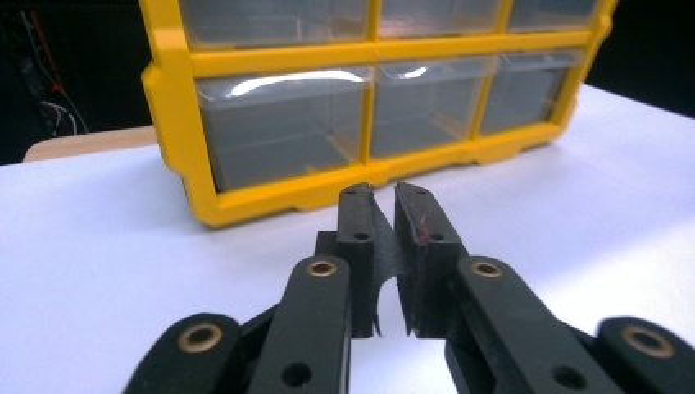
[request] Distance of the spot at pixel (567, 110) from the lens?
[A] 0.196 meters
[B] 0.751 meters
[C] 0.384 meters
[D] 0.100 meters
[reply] [C] 0.384 meters
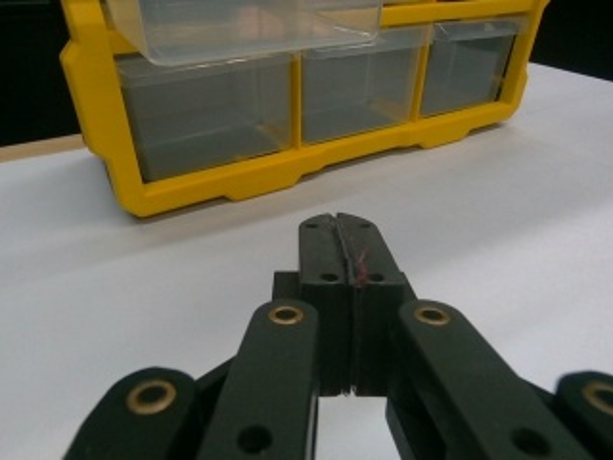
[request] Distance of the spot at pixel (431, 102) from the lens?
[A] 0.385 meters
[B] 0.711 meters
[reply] [A] 0.385 meters
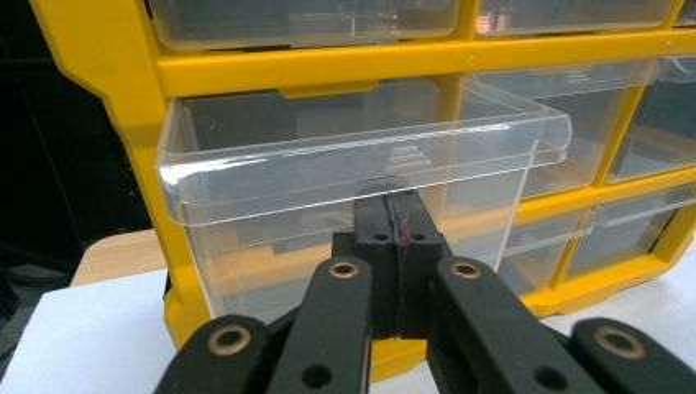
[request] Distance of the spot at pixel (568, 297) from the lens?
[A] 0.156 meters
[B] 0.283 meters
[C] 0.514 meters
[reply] [B] 0.283 meters
